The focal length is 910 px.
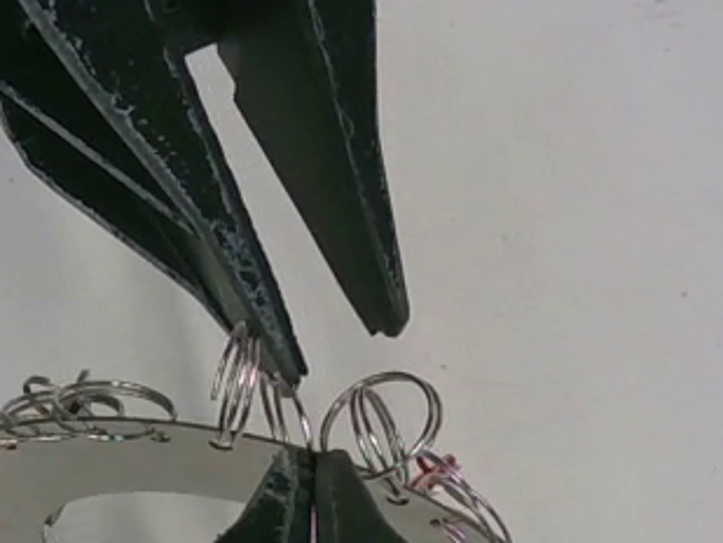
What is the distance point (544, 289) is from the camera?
42.4 centimetres

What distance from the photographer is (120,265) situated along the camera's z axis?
0.359 meters

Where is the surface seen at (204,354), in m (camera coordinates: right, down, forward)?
(-0.061, 0.032, 0.351)

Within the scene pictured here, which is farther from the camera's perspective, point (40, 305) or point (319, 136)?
point (40, 305)

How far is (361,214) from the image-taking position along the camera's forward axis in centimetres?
17.0

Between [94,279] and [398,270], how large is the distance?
8.18 inches

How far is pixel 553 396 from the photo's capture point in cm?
39.6

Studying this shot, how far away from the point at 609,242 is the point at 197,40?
30.5cm

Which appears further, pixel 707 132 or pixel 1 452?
pixel 707 132

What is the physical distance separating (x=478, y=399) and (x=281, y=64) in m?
0.239

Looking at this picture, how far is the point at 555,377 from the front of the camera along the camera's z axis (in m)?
0.401

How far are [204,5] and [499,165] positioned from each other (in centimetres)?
28.6

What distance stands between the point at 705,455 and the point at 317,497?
33.2 cm

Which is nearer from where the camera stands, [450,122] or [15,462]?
[15,462]

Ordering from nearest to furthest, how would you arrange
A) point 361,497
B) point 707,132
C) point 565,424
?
point 361,497
point 565,424
point 707,132

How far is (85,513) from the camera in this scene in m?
0.304

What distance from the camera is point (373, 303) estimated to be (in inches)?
7.15

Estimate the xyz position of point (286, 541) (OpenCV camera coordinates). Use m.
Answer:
(-0.008, 0.030, 0.100)

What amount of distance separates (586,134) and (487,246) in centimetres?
10.4

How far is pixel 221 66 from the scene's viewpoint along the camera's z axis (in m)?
0.431

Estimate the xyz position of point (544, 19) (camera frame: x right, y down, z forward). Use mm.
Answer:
(101, -139, 525)

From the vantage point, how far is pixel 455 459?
1.194 feet

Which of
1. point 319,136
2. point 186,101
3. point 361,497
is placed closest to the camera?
point 361,497
